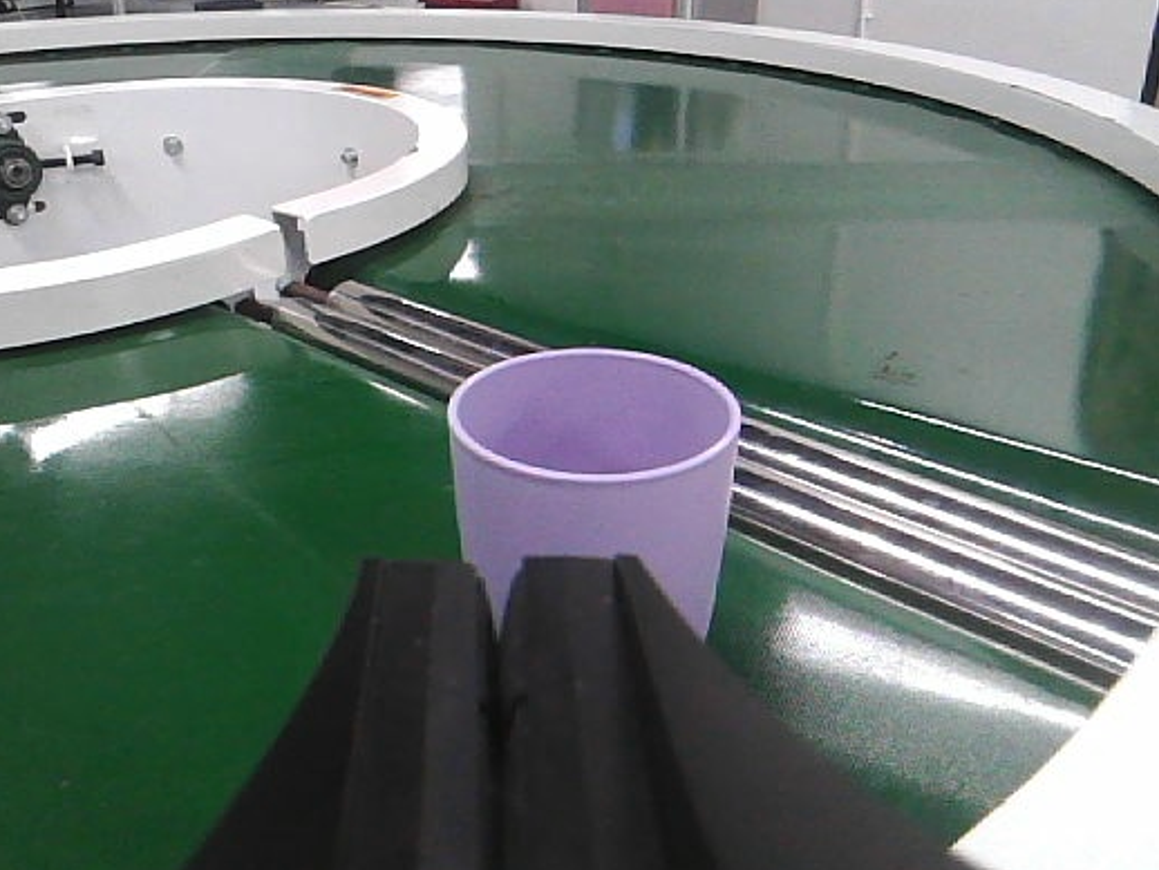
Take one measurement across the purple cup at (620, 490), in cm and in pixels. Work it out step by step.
Actual size ≈ 7.0 cm
Endpoints: (456, 478), (730, 499)
Size in the image = √((730 - 456)² + (499 - 478)²) = 275 px
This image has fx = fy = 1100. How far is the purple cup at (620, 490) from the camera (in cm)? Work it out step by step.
Distance = focal length · actual size / size in the image = 1100 · 7.0 / 275 = 28.0 cm
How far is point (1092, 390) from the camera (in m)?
0.510
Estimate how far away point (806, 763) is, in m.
0.081
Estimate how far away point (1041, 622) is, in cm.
36.6
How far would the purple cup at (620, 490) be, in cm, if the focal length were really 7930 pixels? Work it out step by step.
Distance = focal length · actual size / size in the image = 7930 · 7.0 / 275 = 201.9 cm
